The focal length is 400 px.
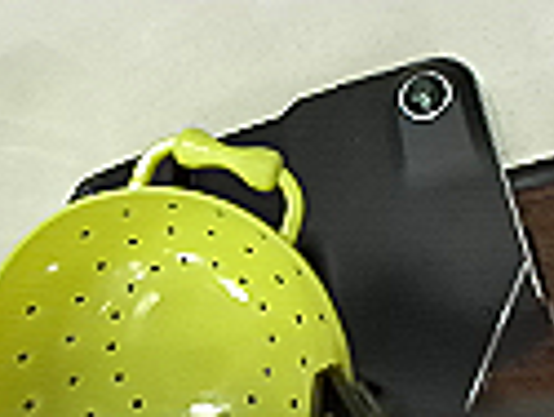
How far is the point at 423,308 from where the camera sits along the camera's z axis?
0.39m

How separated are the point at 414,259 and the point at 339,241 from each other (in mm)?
81

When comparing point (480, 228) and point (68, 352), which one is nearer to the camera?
point (68, 352)

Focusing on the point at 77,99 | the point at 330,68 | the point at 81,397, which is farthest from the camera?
the point at 77,99

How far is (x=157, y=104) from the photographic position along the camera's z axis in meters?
0.93

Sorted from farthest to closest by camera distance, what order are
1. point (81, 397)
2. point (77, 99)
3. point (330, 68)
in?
1. point (77, 99)
2. point (330, 68)
3. point (81, 397)

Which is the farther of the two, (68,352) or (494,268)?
(494,268)

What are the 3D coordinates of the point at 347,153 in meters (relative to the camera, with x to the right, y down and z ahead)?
(0.082, -0.064, 0.463)

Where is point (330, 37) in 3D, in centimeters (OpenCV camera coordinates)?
(10.6, -34.0, 79.3)

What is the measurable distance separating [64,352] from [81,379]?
11 millimetres

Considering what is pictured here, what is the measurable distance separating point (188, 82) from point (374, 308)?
69.3 cm

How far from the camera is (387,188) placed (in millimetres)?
433

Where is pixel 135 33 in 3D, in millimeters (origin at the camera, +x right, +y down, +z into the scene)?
(-340, -422, 971)

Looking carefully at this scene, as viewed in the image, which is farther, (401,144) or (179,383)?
(401,144)

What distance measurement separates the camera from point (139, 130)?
3.090 ft

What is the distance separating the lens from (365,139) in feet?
1.50

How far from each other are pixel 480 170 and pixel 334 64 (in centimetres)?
45.6

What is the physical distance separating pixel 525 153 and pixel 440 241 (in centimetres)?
21.4

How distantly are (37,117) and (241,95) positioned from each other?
606mm

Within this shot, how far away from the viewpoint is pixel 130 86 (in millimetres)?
968

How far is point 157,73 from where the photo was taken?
0.94 meters

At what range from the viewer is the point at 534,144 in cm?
50.1

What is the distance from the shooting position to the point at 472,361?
1.154ft
